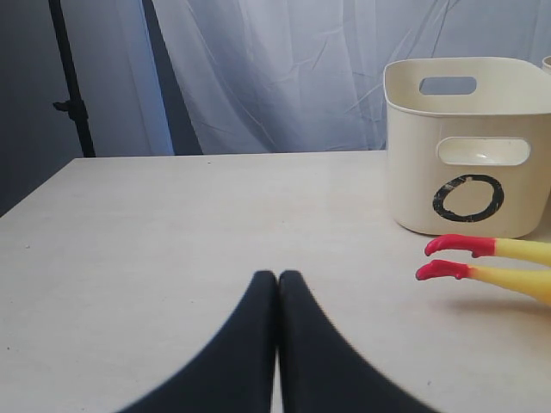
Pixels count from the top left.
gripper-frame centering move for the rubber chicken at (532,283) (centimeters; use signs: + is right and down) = +21, +12
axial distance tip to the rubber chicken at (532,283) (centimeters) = 20
